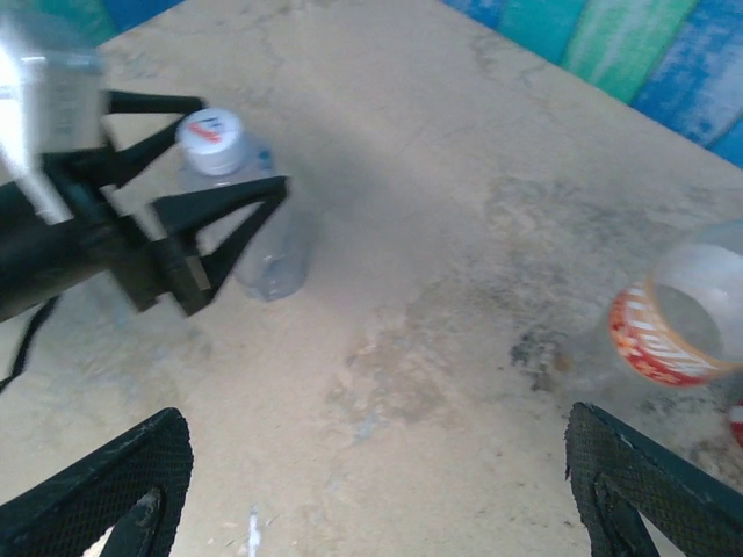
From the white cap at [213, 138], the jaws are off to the right as seen in the photo.
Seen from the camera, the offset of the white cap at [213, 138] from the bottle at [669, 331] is 0.220 m to the left, 0.096 m up and 0.023 m forward.
